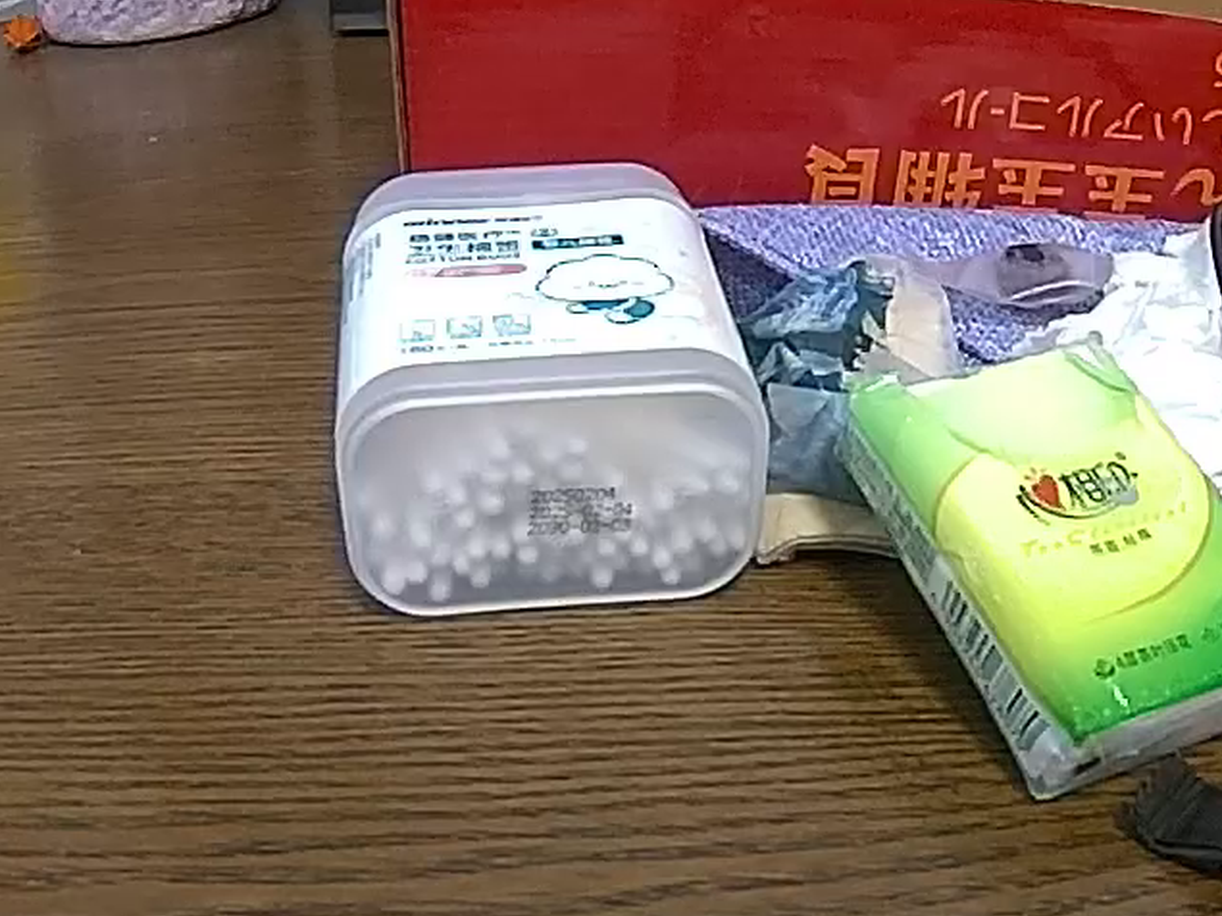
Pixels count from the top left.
[request] Which way, left or right, should you tell someone standing behind the camera and facing the same way to turn so the green tissue pack is straight ahead?
[reply] right
[request] To centre the green tissue pack in the photo, should the camera be panned right or left?
[reply] right
